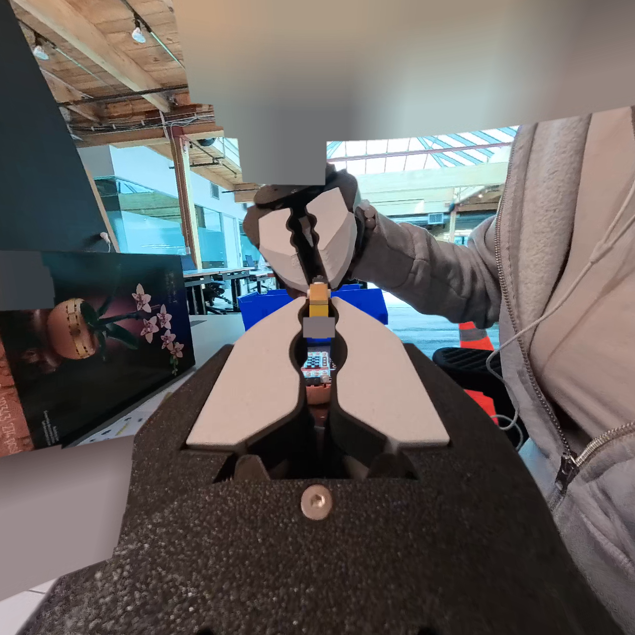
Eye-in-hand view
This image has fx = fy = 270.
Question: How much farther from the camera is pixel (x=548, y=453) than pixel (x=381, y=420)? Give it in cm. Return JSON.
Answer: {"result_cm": 13.9}

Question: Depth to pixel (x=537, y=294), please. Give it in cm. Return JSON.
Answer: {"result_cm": 21.6}

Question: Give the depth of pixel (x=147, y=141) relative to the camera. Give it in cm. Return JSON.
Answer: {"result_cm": 431.7}

